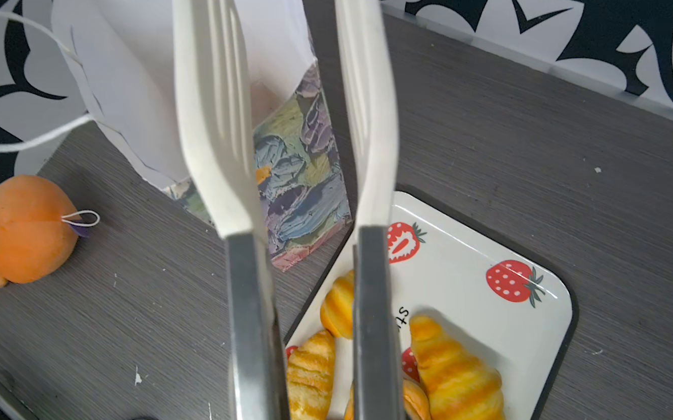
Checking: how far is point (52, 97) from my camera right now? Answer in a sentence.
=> Point (52, 97) lies at roughly 0.559 meters from the camera.
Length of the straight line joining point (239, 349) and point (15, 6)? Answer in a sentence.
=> The real-world distance between point (239, 349) and point (15, 6) is approximately 0.663 meters.
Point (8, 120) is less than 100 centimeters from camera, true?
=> Yes.
